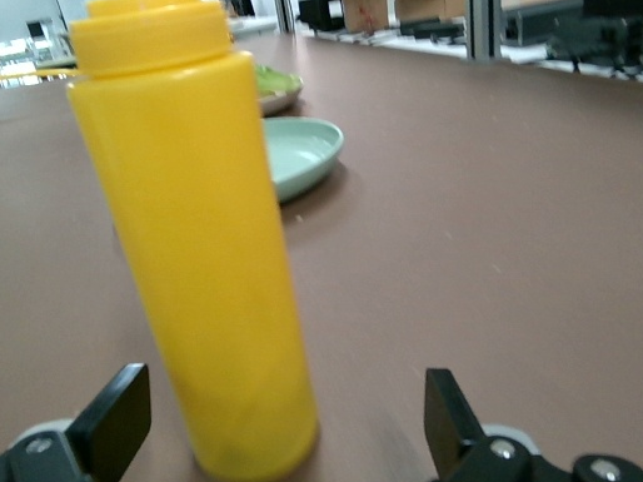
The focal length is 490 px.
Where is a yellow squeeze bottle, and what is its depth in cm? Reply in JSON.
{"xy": [189, 239], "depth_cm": 11.6}
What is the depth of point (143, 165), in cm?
10.8
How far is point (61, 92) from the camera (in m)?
1.243
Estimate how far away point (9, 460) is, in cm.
10.1
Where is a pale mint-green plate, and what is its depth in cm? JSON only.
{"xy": [302, 150], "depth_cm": 45.5}
